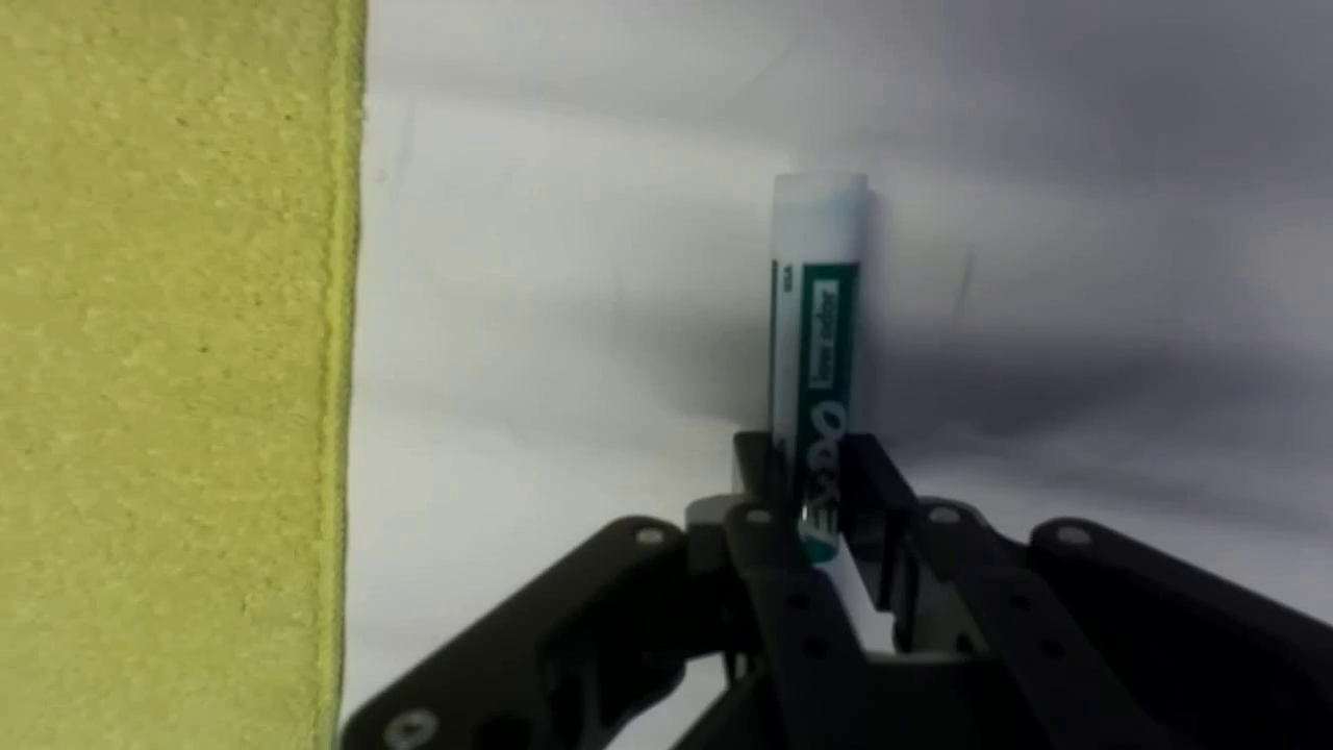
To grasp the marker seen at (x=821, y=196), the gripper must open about 1.6 cm.
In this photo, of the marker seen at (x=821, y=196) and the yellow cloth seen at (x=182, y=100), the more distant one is the yellow cloth.
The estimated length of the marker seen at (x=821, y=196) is 6.7 cm.
